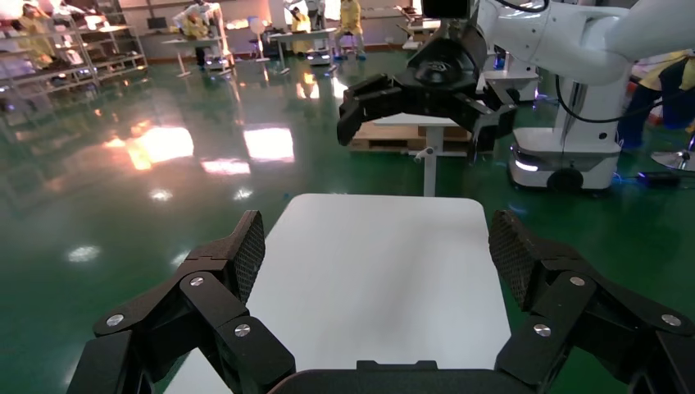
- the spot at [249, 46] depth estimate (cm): 532
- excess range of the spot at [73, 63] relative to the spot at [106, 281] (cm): 329
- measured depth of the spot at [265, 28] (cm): 513
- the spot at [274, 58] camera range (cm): 534
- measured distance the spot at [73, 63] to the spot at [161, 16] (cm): 145
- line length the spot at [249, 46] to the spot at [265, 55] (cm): 27
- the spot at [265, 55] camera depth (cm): 535
